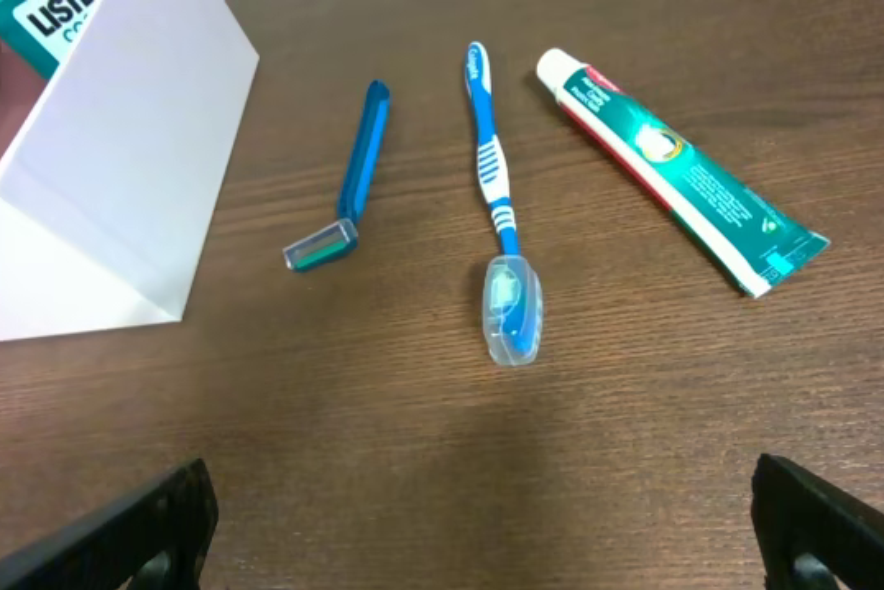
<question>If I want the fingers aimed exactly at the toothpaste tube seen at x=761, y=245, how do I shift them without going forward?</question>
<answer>right by 104 mm, up by 8 mm</answer>
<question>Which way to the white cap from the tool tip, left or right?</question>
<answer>right</answer>
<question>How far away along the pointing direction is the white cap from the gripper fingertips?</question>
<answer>around 193 mm</answer>
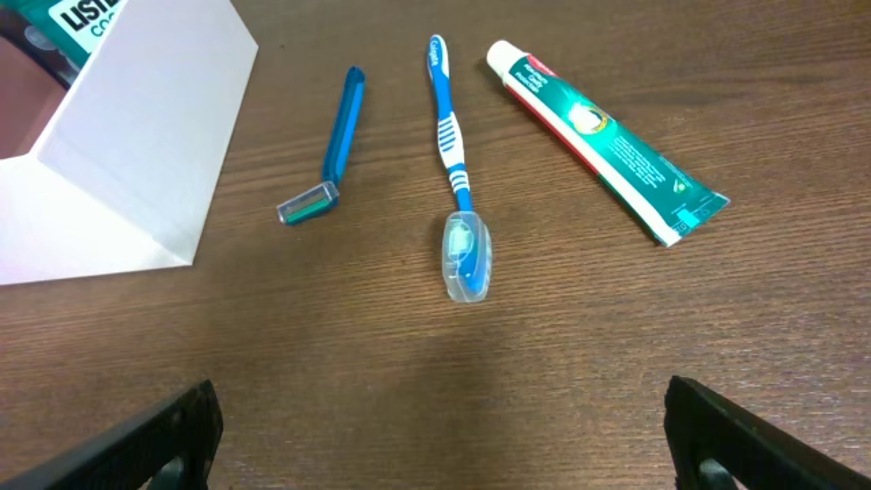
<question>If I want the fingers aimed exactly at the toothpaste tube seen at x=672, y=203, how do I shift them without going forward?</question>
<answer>right by 104 mm, up by 8 mm</answer>
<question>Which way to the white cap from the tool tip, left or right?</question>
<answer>right</answer>
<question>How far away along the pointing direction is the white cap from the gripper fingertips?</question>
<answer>around 193 mm</answer>
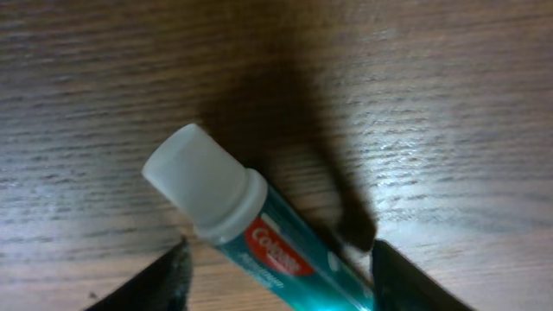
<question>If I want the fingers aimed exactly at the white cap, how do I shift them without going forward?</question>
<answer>left by 17 mm, up by 43 mm</answer>
